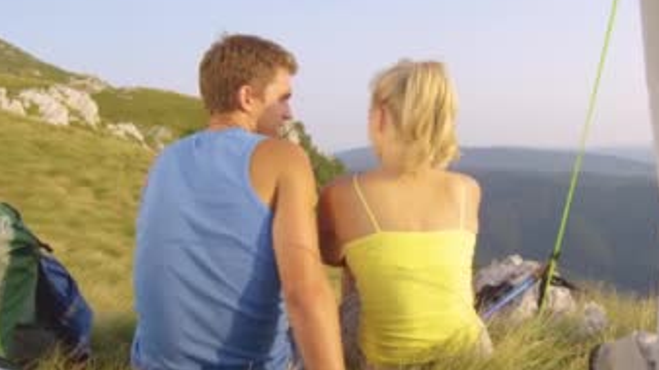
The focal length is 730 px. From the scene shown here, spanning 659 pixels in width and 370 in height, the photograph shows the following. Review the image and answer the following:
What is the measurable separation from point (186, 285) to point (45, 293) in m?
1.05

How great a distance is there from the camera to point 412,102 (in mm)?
1906

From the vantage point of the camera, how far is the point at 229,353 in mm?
1910

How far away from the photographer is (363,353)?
2.12 m

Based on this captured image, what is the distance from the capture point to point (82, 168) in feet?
39.6

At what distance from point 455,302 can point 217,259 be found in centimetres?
67

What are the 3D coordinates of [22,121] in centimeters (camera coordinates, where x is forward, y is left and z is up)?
(1641, 657, 137)

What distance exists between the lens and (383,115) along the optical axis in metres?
1.97

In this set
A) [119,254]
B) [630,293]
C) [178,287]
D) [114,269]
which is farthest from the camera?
[119,254]

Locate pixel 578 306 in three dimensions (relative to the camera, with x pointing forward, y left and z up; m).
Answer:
(3.41, -1.19, -0.58)

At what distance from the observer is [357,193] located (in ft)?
6.40

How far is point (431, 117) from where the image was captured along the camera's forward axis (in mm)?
1907

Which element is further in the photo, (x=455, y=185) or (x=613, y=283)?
(x=613, y=283)

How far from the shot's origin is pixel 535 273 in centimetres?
319

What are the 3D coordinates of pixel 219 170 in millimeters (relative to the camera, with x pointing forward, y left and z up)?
(1770, 259, 35)

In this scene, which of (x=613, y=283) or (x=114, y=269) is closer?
(x=613, y=283)

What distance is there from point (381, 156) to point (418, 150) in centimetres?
12

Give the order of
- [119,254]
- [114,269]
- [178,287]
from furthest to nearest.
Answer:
[119,254], [114,269], [178,287]

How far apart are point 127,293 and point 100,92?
46.7m

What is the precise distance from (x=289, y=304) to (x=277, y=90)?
2.01 feet

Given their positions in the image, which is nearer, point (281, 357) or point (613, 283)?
point (281, 357)

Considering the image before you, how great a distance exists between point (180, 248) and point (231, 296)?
175mm

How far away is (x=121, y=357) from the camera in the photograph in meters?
2.70
